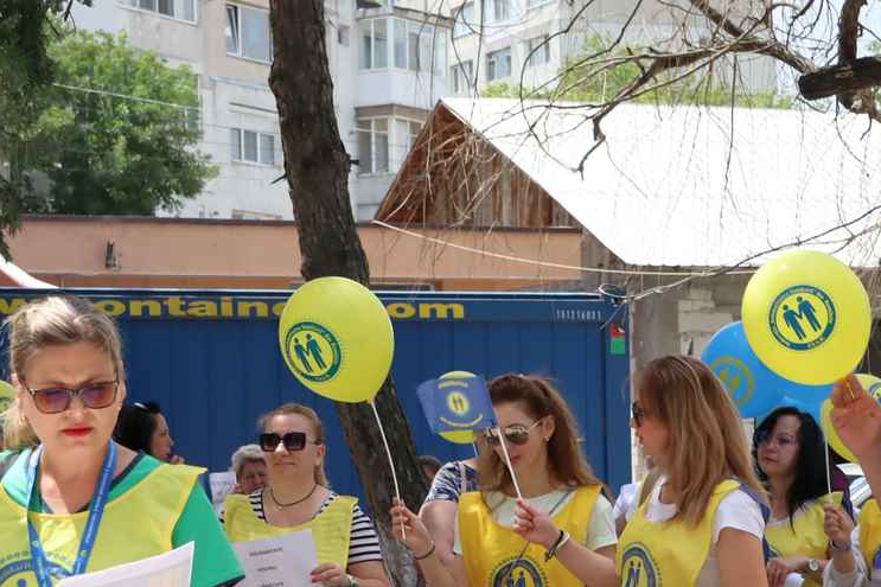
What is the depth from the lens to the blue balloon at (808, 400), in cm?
681.2
